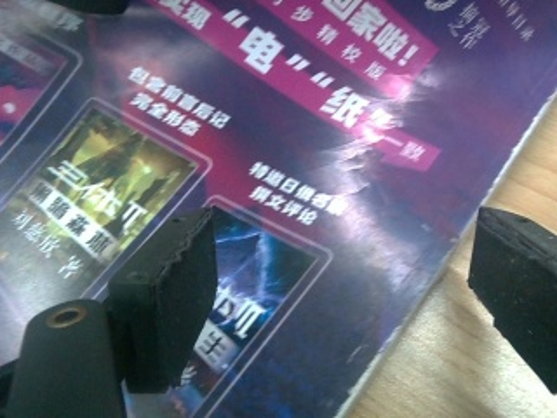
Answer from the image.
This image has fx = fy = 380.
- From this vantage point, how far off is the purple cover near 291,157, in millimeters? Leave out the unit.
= 111
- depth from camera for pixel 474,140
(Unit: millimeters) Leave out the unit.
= 115
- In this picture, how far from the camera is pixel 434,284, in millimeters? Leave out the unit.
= 108
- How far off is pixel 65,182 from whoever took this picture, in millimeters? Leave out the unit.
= 113
